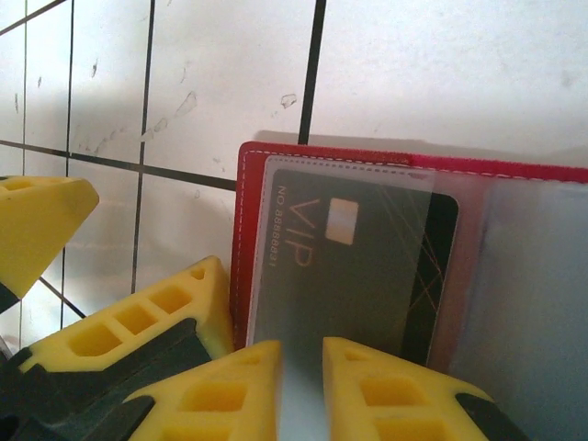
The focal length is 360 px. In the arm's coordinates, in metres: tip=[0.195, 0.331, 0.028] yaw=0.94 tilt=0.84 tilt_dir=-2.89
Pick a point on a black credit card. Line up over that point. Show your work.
Black credit card: pixel (367, 265)
Where the gripper would land: (321, 349)
Error right in the picture: about 0.015 m
Error up in the picture: about 0.023 m
Picture right, in the arm's axes = (cos(yaw), sin(yaw)) = (cos(0.94), sin(0.94)) = (0.590, 0.808)
Picture up, in the arm's axes = (-sin(yaw), cos(yaw)) = (-0.808, 0.590)
Move = error right * picture right + error up * picture up = 0.015 * (0.590, 0.808) + 0.023 * (-0.808, 0.590) = (-0.010, 0.026) m
Goal = tip + move = (0.195, 0.331) + (-0.010, 0.026) = (0.185, 0.357) m
Distance to move = sqrt((-0.010)^2 + 0.026^2) = 0.028 m
Lined up to begin with (within 0.02 m)? 0.028 >= 0.02, so no
